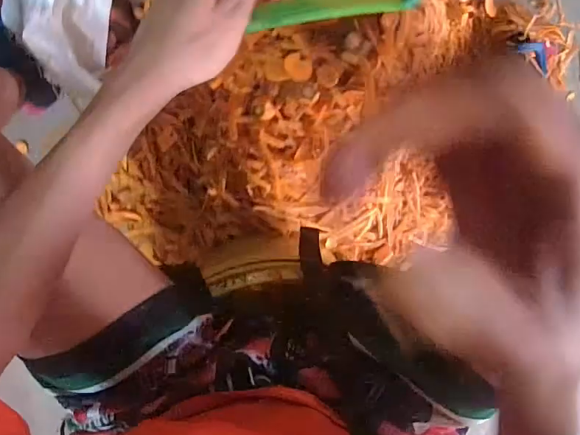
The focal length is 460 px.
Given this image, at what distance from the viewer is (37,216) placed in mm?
243

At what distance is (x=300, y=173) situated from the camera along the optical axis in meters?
0.608

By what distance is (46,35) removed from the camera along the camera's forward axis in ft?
1.436

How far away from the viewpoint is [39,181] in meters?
0.248

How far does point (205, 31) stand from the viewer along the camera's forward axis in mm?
274

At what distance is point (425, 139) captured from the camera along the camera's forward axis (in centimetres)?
11.2
